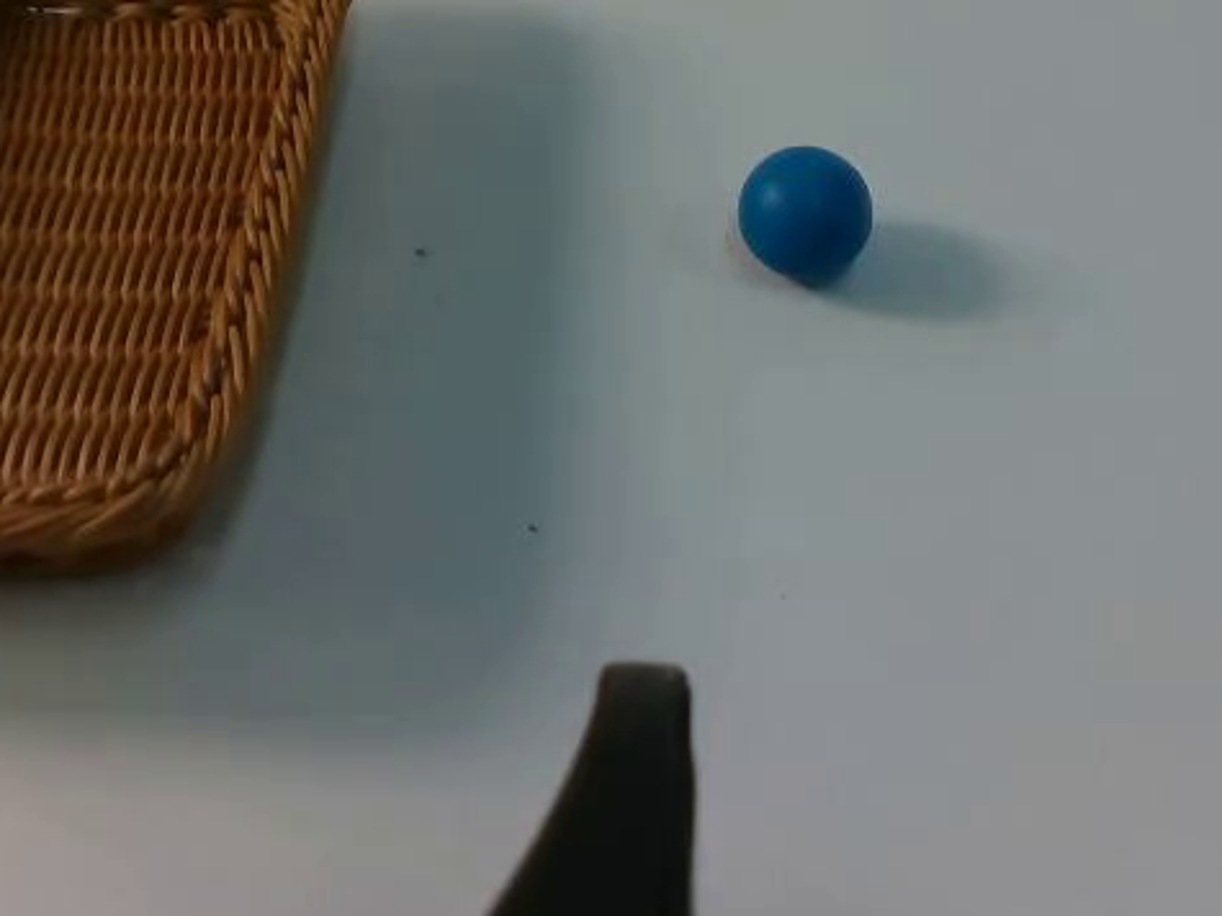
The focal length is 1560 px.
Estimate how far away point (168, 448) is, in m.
0.43
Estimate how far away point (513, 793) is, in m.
0.41
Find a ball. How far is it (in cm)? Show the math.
Position in the image: (806, 209)
Edges: (744, 181), (868, 244)
Size in pixels = √((868 - 744)² + (244 - 181)²) = 139 px
Actual size ≈ 4.5 cm
Depth = focal length × actual size / size in pixels = 1560 × 4.5 / 139 = 50.5 cm
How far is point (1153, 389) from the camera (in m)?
0.50
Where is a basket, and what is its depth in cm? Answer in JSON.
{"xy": [284, 240], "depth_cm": 48.4}
